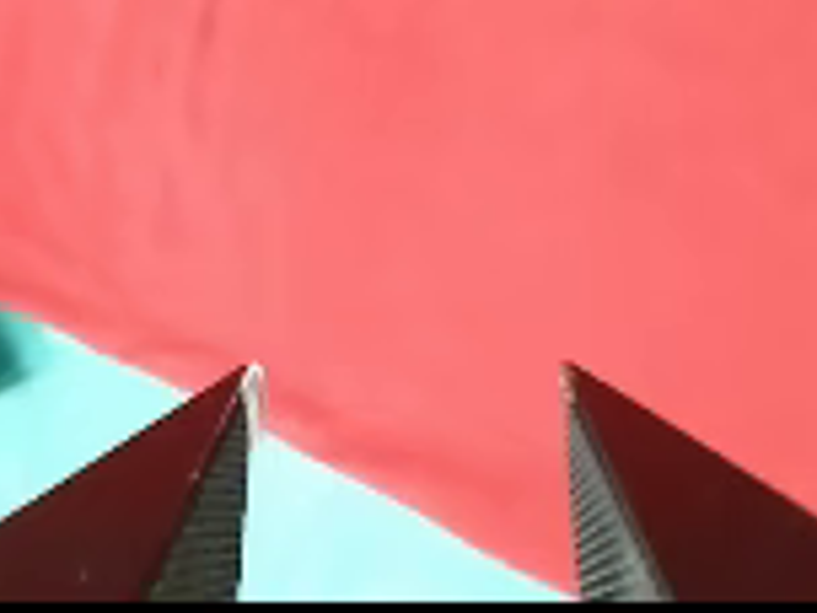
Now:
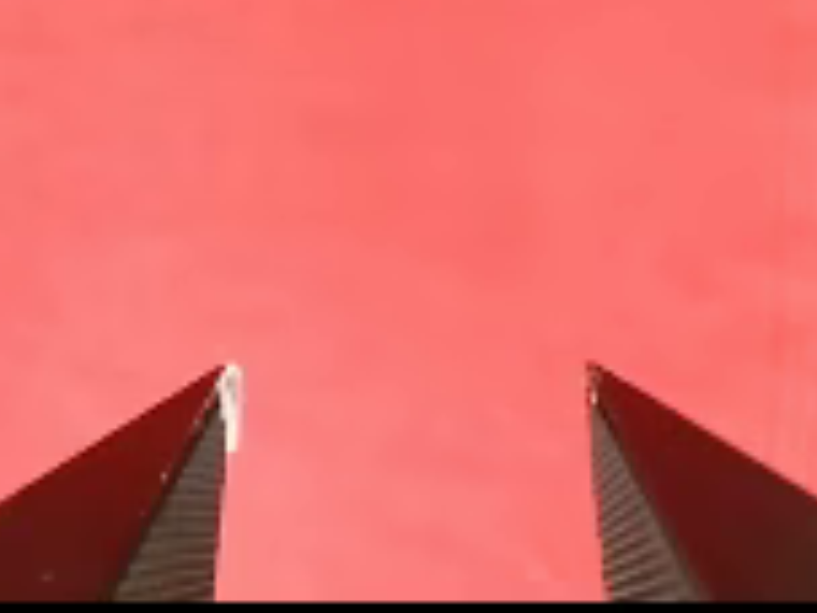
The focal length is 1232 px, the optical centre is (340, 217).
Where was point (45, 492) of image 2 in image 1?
on the gripper
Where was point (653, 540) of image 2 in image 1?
on the gripper
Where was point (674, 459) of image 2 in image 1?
on the gripper
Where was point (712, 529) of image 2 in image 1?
on the gripper
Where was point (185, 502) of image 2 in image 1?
on the gripper
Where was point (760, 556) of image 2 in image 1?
on the gripper
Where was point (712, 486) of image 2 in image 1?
on the gripper
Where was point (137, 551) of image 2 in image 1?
on the gripper
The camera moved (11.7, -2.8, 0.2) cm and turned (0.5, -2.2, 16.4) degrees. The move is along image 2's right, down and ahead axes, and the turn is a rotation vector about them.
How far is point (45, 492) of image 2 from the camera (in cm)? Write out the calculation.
Match in image 1: it moves with the camera, so can't triangulate
Estimated depth: about 12.4 cm
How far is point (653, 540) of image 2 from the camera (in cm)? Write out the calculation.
Match in image 1: it moves with the camera, so can't triangulate
Estimated depth: about 14.6 cm
